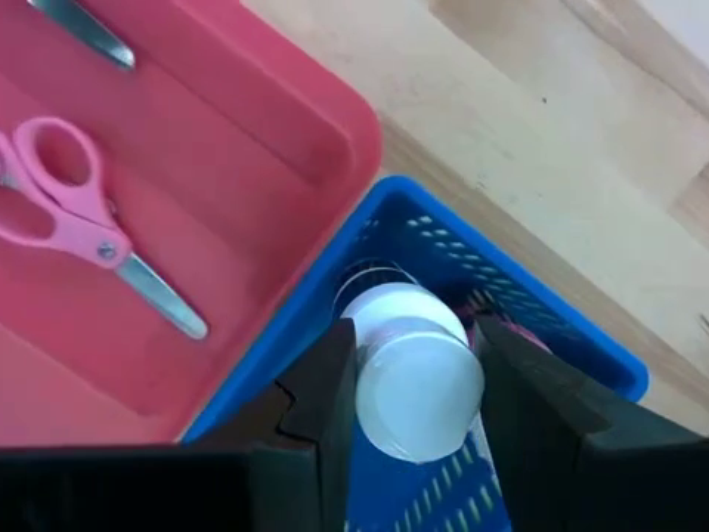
camera range to point (x=686, y=145):
20.1 centimetres
point (x=495, y=421) vs point (x=380, y=186) nearer:
Point (x=495, y=421)
farther from viewpoint point (x=468, y=253) vs point (x=341, y=65):
Point (x=341, y=65)
